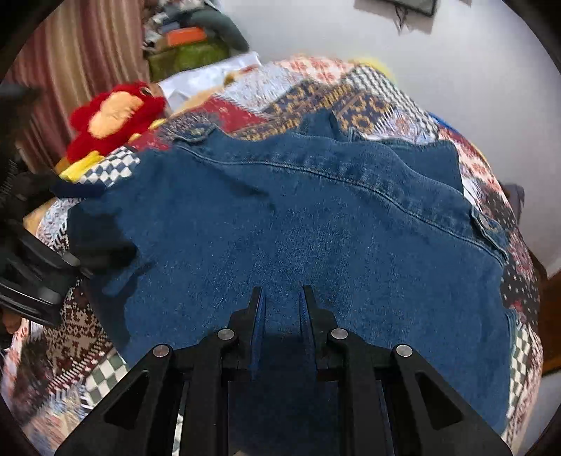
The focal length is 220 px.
Where along the depth axis is the patchwork quilt at 368,102, counting from the camera? I need it in centimetres.
Depth: 32.7 cm.
Find the real distance, not the image one, between the patchwork quilt at 368,102 and the blue denim jacket at 298,228. I need it in centimetres.
~35.0 cm
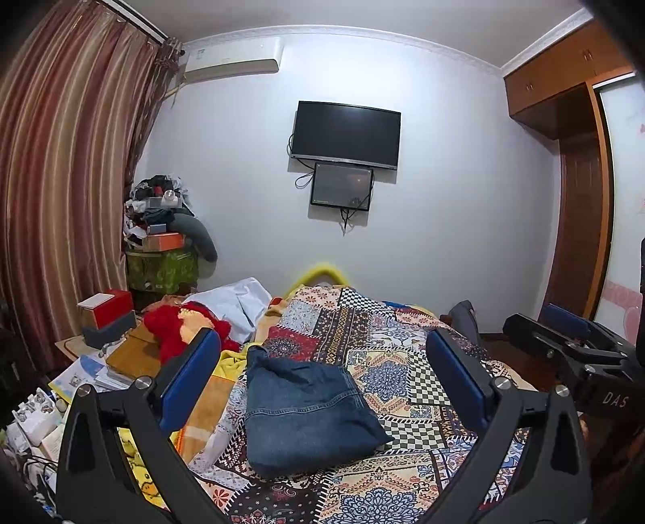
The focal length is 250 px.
Where along the depth axis is the TV at 347,135, counting from the camera? I need it in centimetres.
Depth: 154.4 cm.
Find the real distance, not the image one, between the white cloth at 238,302 and the TV at 347,135. I need it in centimetres.
~127.3 cm
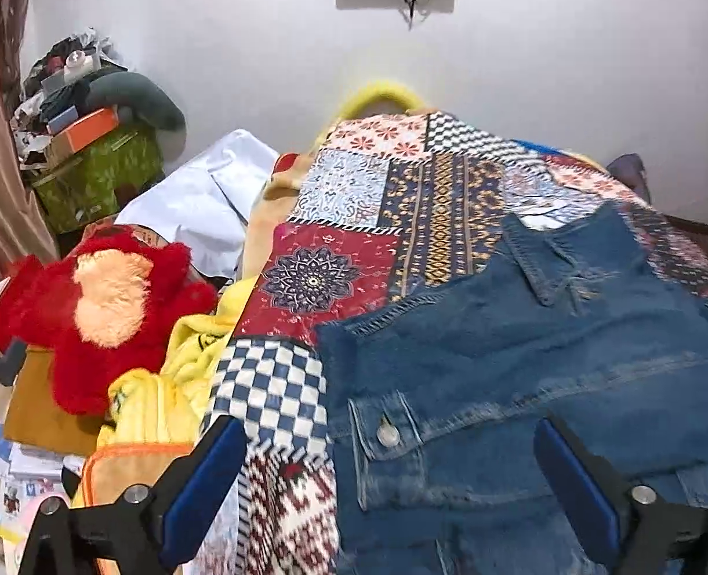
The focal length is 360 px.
Where along the depth axis is the red plush toy at 99,305, counting from the camera? I need it in centimetres.
Depth: 36.3 cm.
Find the real distance, not the image one, between the patchwork bedspread at 365,200 and the blue denim jacket at 533,386. I need it in centimetres.
~35.1 cm
